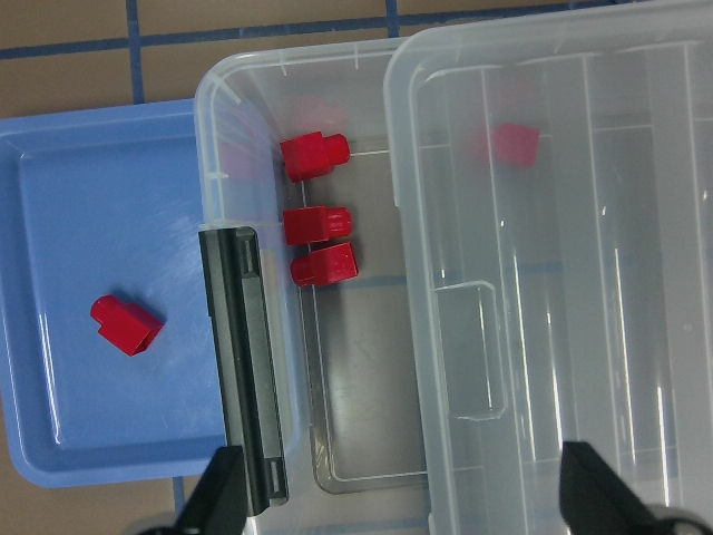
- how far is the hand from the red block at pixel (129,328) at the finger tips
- 0.367 metres away.
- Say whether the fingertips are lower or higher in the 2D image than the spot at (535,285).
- In the 2D image, the fingertips appear lower than the spot at (535,285).
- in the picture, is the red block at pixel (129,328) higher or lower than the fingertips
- In the picture, the red block at pixel (129,328) appears higher than the fingertips.
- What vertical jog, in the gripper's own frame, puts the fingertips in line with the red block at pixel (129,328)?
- It's 0.028 metres down.
